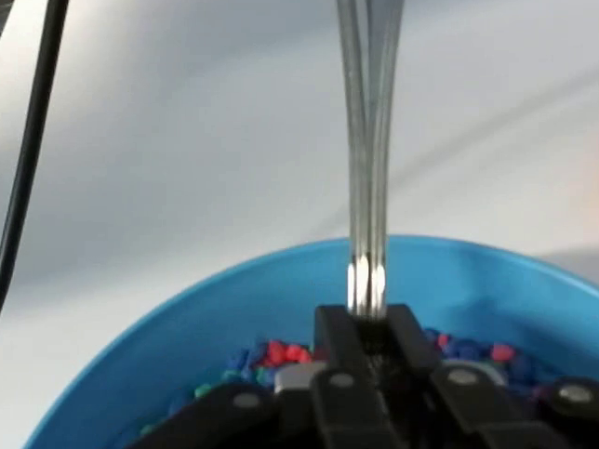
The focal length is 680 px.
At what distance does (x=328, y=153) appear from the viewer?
32.7 centimetres

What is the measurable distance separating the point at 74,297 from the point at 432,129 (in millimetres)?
181

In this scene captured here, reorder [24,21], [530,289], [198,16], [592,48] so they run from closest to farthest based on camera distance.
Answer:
1. [530,289]
2. [592,48]
3. [198,16]
4. [24,21]

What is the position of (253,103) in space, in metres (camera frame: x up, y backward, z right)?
(0.065, -0.371, -0.025)

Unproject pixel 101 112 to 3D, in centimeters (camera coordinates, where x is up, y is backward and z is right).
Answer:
(6.6, -40.3, -11.8)

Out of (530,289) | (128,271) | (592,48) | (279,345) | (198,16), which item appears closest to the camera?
(530,289)

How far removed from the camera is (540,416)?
0.12m

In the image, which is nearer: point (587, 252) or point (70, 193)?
point (587, 252)

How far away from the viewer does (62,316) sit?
0.29 m

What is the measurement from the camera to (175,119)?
1.244 ft

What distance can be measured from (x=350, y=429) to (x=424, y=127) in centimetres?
23.8

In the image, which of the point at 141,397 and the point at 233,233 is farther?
the point at 233,233

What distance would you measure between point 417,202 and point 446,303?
72 millimetres

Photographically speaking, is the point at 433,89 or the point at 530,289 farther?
the point at 433,89

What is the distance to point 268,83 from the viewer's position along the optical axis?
382mm

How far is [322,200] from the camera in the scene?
0.31 m

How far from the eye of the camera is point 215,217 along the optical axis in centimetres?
31.6

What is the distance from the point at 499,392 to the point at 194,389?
133 mm

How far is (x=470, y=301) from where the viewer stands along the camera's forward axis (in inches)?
8.89

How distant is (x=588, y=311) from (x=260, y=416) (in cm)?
12.8

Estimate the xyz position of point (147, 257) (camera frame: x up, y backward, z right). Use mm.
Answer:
(-15, -308, -70)

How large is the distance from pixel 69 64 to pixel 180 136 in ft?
0.45

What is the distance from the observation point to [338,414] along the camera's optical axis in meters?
0.11
